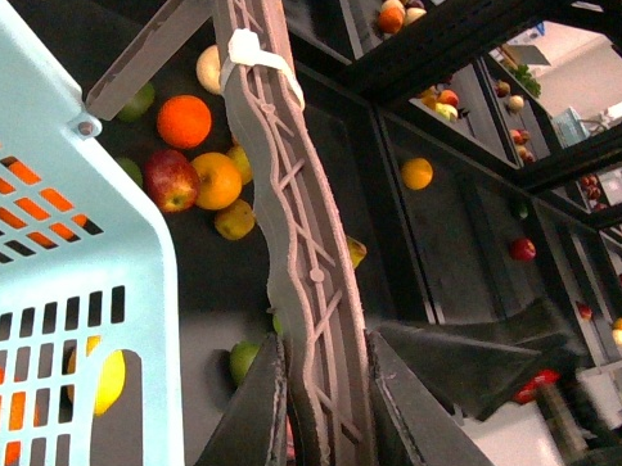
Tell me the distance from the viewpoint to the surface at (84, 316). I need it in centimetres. 28.4
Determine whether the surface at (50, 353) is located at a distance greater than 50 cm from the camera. no
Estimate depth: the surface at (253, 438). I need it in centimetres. 6.8
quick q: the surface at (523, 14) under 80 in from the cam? yes
